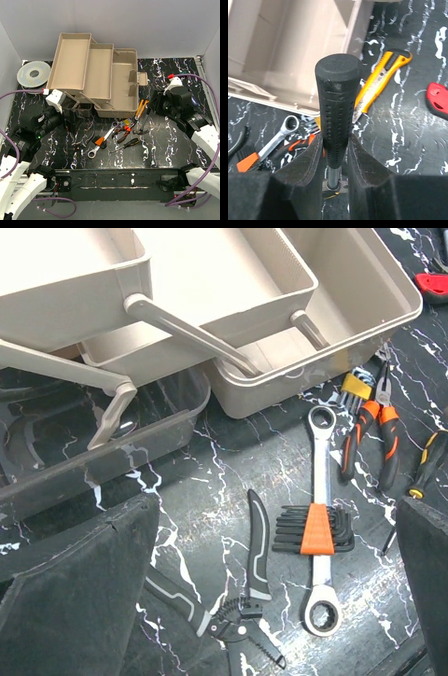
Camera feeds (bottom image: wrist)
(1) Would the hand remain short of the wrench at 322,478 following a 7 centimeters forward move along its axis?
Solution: yes
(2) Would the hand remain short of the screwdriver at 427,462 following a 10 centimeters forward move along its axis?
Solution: yes
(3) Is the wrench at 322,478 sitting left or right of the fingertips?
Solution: right
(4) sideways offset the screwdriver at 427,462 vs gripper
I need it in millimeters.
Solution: right: 162 millimeters
